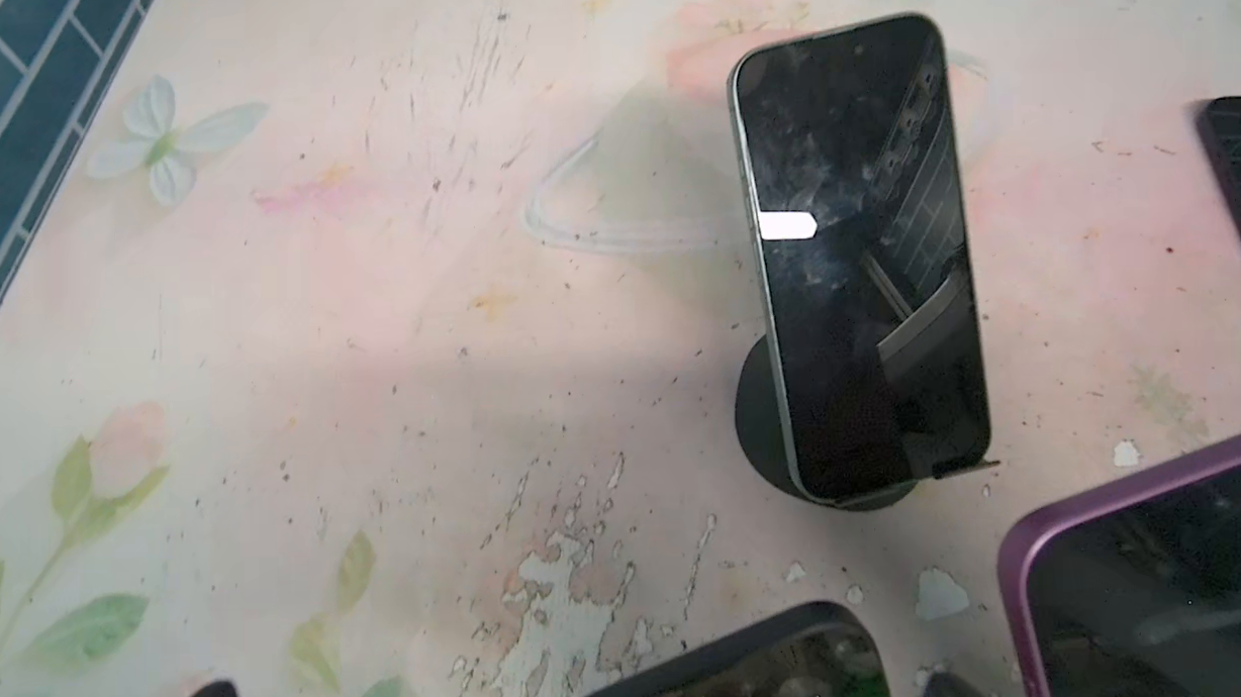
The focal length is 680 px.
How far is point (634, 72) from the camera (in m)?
0.42
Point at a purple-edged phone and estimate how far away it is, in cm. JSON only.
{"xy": [1189, 583], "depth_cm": 13.4}
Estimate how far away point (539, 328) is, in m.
0.35
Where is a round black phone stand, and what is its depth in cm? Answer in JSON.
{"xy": [758, 419], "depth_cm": 30.9}
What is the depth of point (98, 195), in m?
0.43
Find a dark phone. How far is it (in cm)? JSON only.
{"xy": [846, 137], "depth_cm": 22.4}
